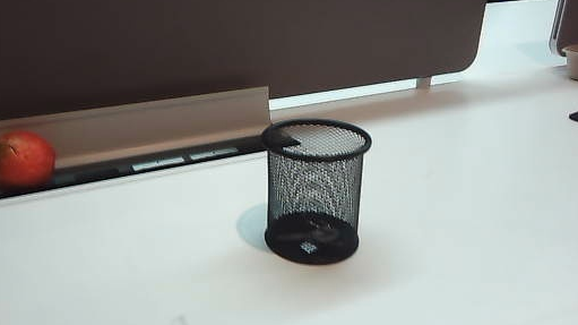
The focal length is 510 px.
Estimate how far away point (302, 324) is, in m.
0.363
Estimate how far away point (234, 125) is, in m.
0.717
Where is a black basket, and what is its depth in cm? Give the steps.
Pixel: (307, 201)
Endpoints: (316, 120), (316, 264)
Size in the image = 264 − 120 = 144 px
Actual size ≈ 12.7 cm
Distance = focal length × actual size / size in the image = 510 × 12.7 / 144 = 45.0 cm
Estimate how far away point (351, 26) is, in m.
0.771
